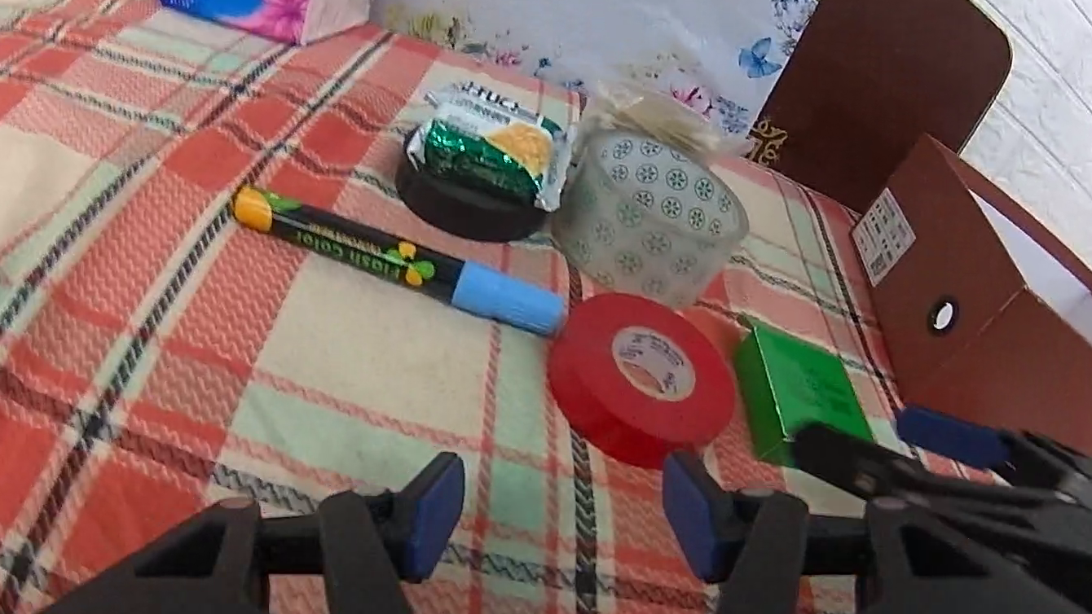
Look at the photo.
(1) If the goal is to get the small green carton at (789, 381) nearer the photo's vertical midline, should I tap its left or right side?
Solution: Right.
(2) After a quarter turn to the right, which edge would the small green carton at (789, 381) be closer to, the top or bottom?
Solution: Bottom.
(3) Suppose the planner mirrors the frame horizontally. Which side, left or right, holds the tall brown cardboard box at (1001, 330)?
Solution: Left.
